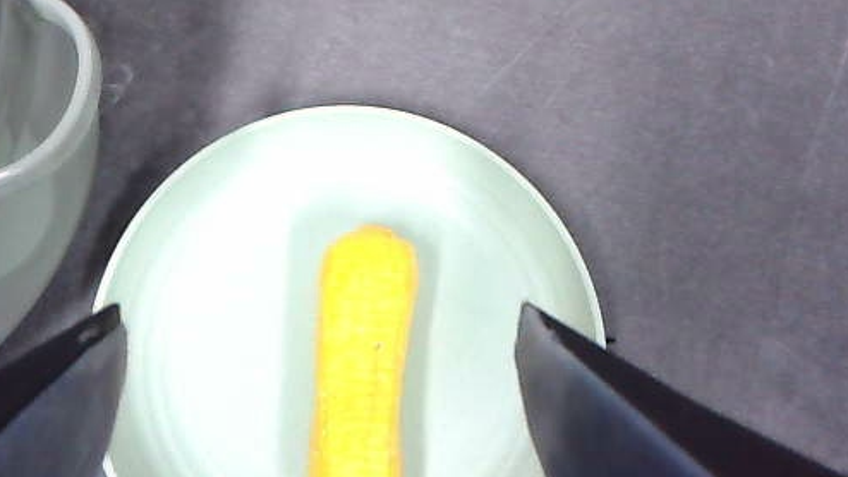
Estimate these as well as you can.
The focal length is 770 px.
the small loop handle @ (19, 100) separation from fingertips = 160 mm
